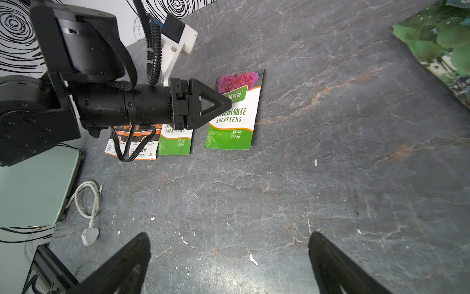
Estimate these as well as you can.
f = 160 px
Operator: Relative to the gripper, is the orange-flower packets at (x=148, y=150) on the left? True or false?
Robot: true
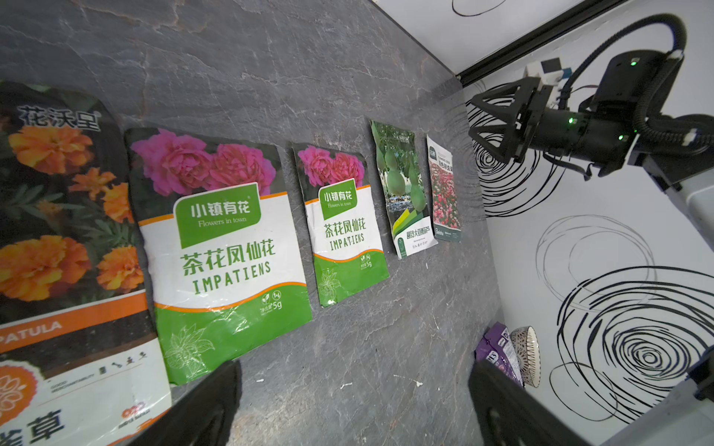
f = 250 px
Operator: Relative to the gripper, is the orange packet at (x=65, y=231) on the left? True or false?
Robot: true
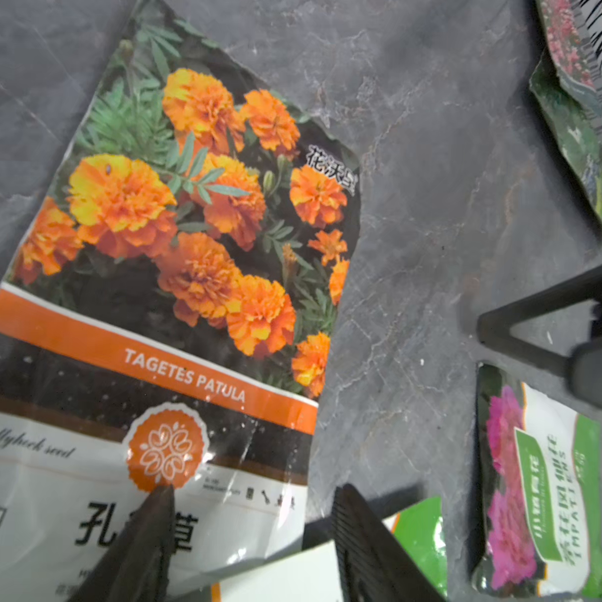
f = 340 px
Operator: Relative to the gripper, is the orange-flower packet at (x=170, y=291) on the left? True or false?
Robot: true
